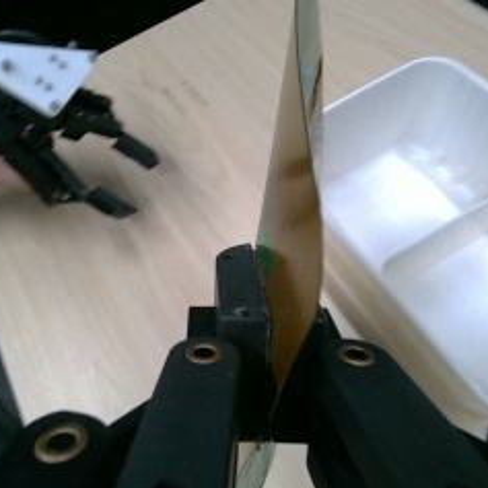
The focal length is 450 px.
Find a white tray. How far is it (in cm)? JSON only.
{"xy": [484, 221], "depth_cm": 33.1}
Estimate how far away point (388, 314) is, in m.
0.341
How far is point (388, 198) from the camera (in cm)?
39.0
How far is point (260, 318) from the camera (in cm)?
7.6
